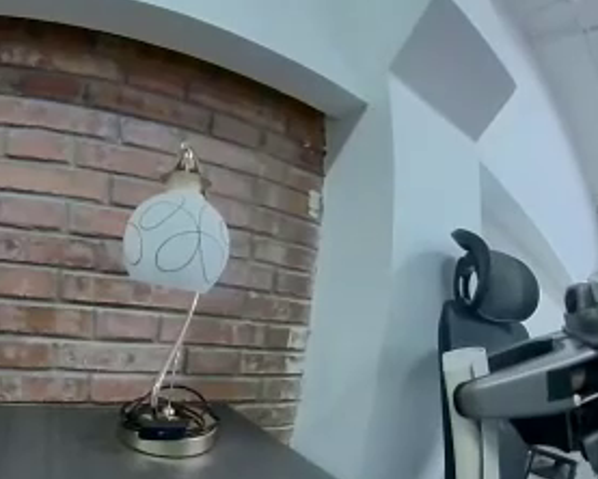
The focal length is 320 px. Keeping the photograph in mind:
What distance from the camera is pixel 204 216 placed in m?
0.361

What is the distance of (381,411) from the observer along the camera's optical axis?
609mm

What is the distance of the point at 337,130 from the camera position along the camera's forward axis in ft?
2.734

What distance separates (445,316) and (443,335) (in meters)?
0.032

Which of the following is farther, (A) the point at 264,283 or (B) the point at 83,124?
(A) the point at 264,283

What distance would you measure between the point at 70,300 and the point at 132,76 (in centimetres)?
43.7

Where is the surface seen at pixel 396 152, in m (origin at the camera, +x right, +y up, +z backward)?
(0.195, 0.174, -0.704)

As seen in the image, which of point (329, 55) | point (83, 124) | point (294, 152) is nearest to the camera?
point (83, 124)

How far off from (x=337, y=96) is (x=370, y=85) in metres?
0.087

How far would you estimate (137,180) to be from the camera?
0.539 meters

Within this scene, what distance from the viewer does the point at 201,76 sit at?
2.152 feet

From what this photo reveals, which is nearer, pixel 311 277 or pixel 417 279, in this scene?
pixel 417 279

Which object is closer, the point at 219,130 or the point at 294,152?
the point at 219,130

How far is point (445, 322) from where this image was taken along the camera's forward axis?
0.549 m

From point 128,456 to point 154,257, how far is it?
0.827 feet

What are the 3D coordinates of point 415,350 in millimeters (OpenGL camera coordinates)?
(251, -215, -686)

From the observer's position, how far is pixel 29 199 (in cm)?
41.0

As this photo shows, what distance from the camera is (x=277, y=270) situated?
28.24 inches

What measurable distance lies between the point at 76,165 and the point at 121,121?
0.388ft

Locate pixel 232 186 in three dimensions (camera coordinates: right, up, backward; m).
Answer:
(-0.128, 0.109, -0.666)

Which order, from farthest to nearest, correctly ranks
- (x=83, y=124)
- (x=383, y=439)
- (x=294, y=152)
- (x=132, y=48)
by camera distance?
(x=294, y=152) → (x=383, y=439) → (x=132, y=48) → (x=83, y=124)

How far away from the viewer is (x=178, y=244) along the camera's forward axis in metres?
0.335

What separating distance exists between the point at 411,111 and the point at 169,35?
1.677ft
